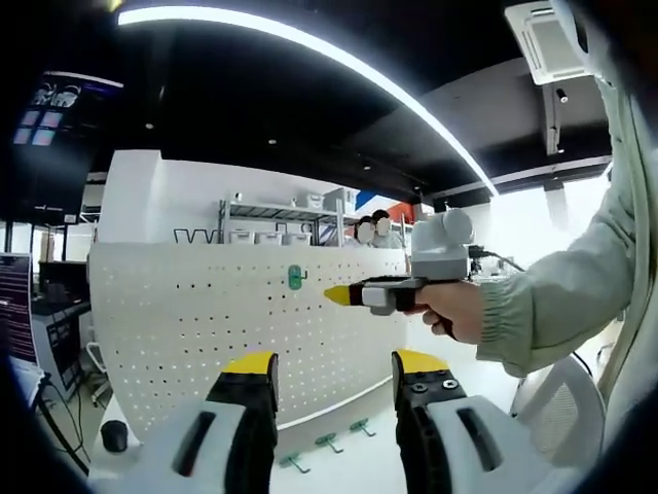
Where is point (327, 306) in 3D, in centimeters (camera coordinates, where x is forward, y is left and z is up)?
(42.2, 1.1, -10.9)

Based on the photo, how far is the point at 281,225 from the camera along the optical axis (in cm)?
315.3

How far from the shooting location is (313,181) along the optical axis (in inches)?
138.03

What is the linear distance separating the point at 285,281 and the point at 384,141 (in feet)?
10.49

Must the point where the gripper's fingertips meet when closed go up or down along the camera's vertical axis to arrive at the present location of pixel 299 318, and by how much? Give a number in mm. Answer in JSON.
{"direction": "down", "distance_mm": 73}

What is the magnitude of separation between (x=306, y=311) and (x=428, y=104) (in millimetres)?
2884

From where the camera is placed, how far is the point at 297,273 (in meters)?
0.39

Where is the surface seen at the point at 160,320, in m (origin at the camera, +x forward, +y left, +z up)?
(0.237, 0.257, -0.104)

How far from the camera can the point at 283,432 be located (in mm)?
309

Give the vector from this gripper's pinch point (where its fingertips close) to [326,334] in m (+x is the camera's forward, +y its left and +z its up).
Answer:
(0.289, 0.010, -0.118)

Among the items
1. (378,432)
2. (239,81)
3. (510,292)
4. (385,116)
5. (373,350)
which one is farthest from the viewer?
(385,116)

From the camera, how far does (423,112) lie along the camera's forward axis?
1.76m

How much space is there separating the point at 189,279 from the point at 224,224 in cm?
198.4

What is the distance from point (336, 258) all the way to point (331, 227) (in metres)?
3.18

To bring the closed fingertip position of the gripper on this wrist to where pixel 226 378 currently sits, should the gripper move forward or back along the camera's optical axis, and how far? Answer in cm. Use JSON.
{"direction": "back", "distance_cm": 4.9}

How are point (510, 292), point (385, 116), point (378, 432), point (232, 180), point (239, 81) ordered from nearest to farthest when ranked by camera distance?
point (510, 292) < point (378, 432) < point (239, 81) < point (385, 116) < point (232, 180)

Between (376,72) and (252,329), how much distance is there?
188.2 centimetres

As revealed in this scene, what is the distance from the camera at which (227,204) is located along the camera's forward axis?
80.34 inches

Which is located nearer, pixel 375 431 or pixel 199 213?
pixel 375 431

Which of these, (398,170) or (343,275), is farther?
(398,170)

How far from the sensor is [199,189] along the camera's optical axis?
2412mm

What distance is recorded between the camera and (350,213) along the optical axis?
10.743 feet

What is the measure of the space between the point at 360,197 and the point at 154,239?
12.085 ft

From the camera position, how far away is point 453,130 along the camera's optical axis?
2.54m

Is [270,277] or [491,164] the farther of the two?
[491,164]

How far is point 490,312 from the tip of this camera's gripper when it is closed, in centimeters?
15.8

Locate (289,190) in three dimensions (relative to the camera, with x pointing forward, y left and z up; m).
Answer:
(3.232, 0.670, 0.924)
